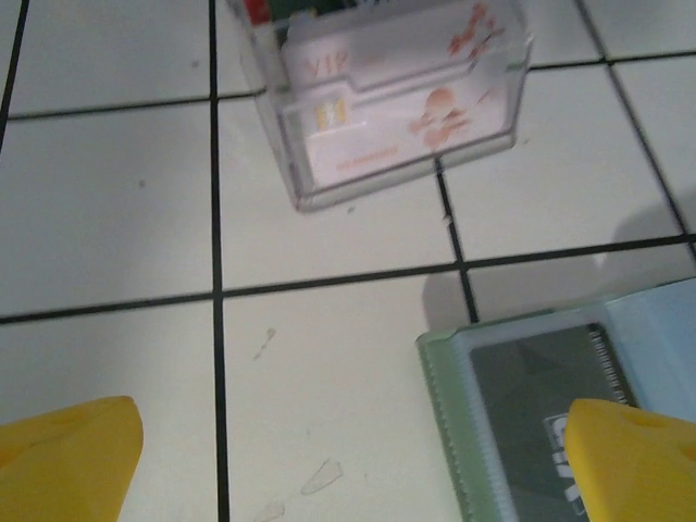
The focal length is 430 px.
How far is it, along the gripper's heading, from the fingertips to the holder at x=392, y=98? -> ~112 millimeters
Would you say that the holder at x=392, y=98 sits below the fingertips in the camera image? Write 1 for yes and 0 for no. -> 0
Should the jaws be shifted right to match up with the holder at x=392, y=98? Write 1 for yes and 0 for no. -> 1
